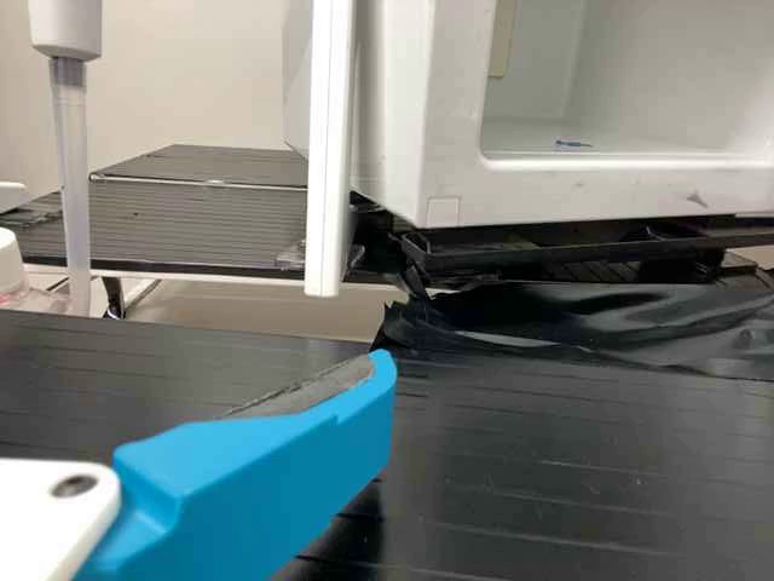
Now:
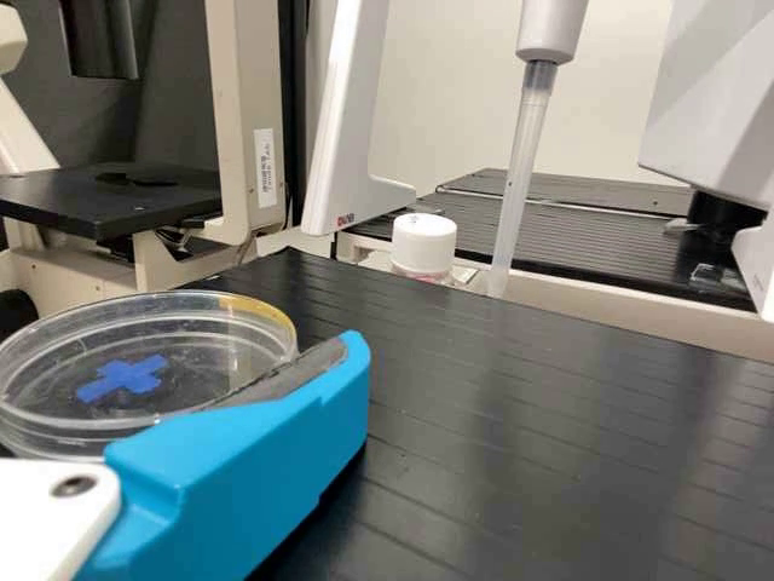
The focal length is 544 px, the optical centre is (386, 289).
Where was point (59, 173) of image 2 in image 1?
out of view
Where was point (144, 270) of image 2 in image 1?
out of view
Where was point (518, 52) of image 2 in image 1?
[34, 47]
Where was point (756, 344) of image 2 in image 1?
[329, 309]
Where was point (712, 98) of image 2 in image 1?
[307, 81]
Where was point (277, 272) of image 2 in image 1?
out of view
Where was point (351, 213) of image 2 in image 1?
out of view
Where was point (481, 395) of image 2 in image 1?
out of view
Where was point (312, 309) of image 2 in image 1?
out of view
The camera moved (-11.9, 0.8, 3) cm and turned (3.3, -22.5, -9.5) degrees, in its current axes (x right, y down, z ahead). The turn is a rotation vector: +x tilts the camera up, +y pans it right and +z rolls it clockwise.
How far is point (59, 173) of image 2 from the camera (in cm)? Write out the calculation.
Match in image 1: out of view, so can't triangulate
Depth by eye ≈ 66.0 cm
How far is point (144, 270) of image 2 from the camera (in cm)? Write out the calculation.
Match in image 1: out of view, so can't triangulate
Depth by eye ≈ 50.2 cm
